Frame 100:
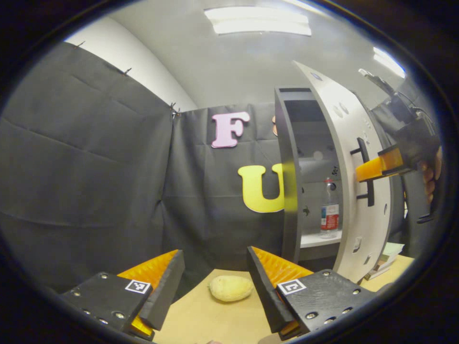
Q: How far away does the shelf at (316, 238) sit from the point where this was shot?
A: 432 millimetres
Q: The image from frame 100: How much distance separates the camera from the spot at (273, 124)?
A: 1080 millimetres
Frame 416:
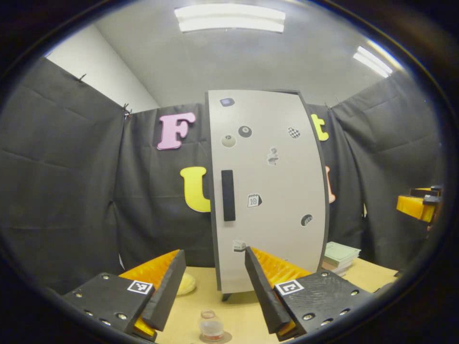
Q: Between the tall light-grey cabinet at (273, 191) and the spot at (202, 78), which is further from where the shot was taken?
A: the spot at (202, 78)
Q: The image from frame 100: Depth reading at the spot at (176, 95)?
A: 1971 millimetres
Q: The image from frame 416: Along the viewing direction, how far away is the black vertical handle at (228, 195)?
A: 463 millimetres
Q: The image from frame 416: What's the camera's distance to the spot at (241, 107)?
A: 534 millimetres
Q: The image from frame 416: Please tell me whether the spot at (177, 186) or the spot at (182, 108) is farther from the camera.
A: the spot at (182, 108)
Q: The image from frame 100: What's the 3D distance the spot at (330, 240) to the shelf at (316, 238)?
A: 57 millimetres
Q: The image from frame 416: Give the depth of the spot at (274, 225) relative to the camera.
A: 454 millimetres
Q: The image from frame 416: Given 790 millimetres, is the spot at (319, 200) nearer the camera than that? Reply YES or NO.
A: YES
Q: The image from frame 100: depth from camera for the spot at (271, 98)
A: 2446 millimetres
